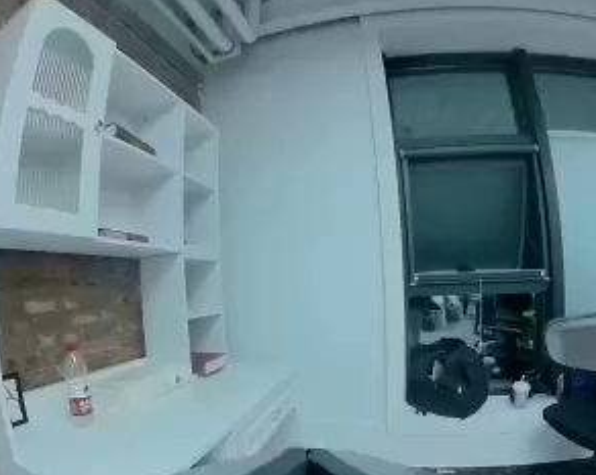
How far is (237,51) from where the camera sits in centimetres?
182.4

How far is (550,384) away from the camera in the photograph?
4.468ft

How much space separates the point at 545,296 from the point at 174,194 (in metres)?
2.064

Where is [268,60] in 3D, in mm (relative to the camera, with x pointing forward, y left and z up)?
(1877, 185, 1122)

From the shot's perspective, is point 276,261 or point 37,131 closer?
point 37,131

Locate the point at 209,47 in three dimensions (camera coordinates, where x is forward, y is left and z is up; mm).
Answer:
(1779, 532, 1173)

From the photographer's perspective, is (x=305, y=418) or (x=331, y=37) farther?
(x=331, y=37)

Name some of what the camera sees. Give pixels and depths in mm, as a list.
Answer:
- desk [162,427]: 665 mm

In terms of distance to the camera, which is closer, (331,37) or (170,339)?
(170,339)

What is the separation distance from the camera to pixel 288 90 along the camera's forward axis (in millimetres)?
1803

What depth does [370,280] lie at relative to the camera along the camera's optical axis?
1524mm

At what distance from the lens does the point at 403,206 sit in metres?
1.676

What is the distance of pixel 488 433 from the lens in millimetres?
1226

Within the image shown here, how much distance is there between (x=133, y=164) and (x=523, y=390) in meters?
2.094

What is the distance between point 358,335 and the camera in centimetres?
148.7

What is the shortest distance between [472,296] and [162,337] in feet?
5.654

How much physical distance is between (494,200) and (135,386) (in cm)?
205.0

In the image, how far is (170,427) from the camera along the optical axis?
2.174 ft
